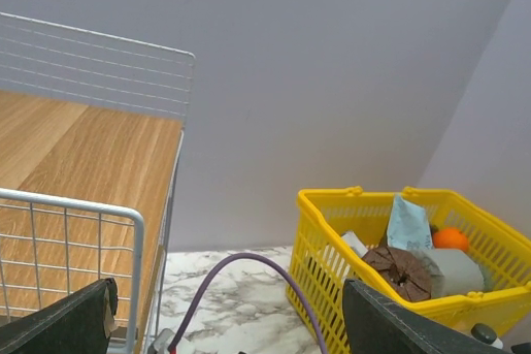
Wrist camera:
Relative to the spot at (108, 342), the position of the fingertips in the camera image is higher.
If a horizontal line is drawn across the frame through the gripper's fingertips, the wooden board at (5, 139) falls above it.
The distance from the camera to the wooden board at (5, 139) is 12.2 inches.
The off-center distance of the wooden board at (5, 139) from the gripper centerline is 7.1 inches left.
